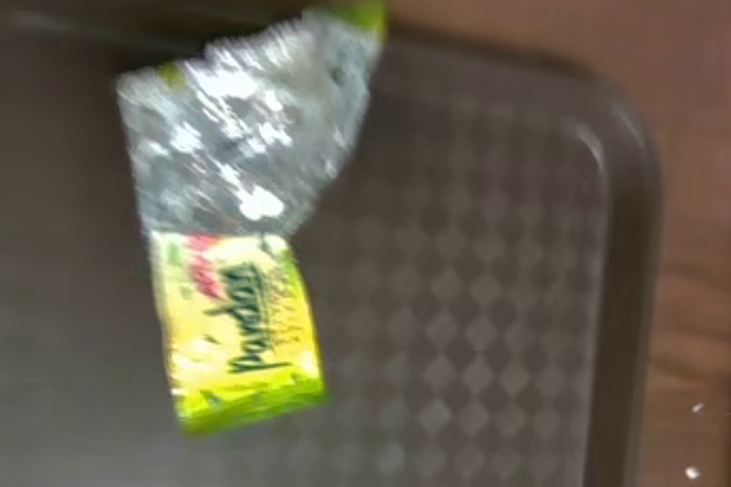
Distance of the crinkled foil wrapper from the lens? about 0.238 metres
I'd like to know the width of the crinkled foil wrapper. about 0.080 metres
